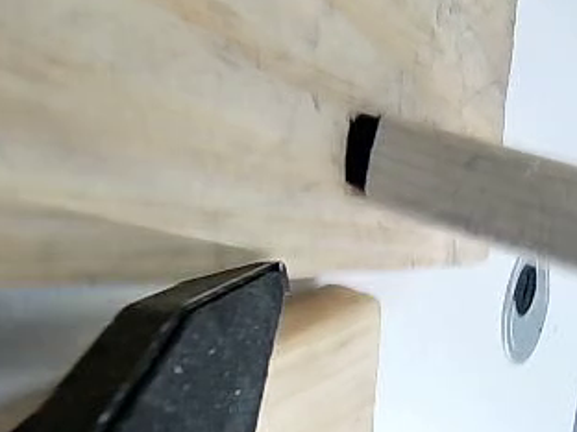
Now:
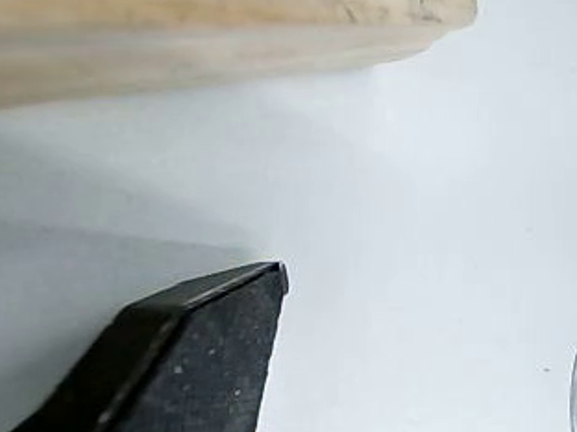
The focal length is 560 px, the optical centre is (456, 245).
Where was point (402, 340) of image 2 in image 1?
hidden
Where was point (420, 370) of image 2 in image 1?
hidden
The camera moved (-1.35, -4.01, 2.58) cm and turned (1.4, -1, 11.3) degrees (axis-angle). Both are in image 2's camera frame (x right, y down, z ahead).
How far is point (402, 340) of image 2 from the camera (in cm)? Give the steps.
In image 1: hidden, so can't triangulate
Estimated depth ≈ 12.6 cm
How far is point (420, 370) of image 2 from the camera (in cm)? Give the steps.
In image 1: hidden, so can't triangulate
Estimated depth ≈ 13.2 cm
